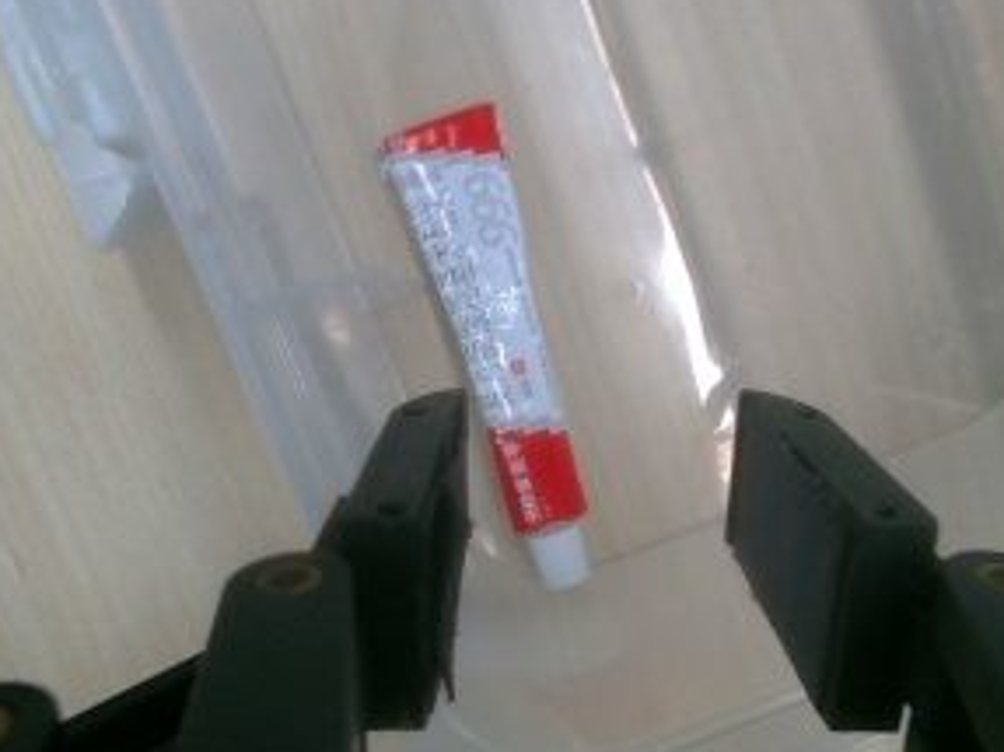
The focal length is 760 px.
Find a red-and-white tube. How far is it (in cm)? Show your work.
Position in the image: (491, 330)
Edges: (433, 119), (544, 579)
Span in the image = sqrt((544 - 433)**2 + (579 - 119)**2) = 473 px
Physical span ~ 12.3 cm
Depth = focal length * physical span / span in the image = 760 * 12.3 / 473 = 19.8 cm
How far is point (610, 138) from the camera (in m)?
0.204
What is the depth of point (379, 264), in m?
0.208
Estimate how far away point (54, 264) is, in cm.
20.4
